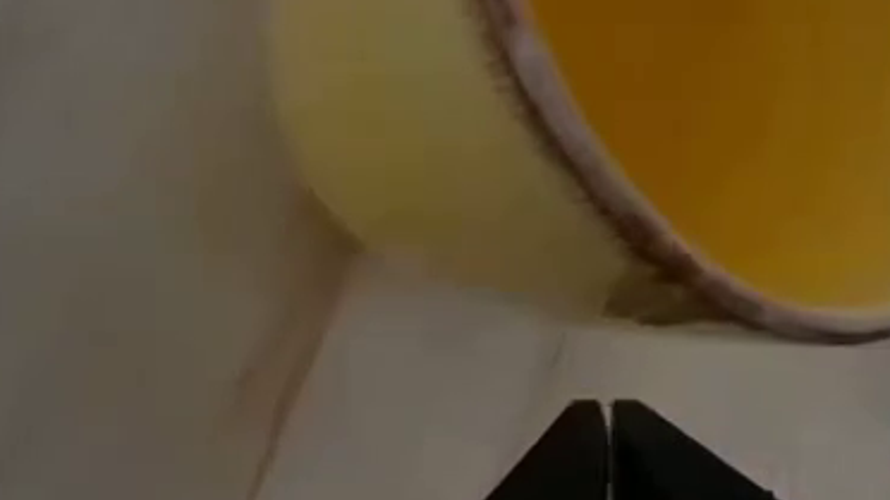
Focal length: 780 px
The yellow-green mug — depth? No need to be exact. about 13 cm
How far should you strafe to line up with the yellow-green mug? No need to be exact. right: 1 cm
On the wrist camera, does the arm need to shift up or down to be pointed dead at the yellow-green mug? up
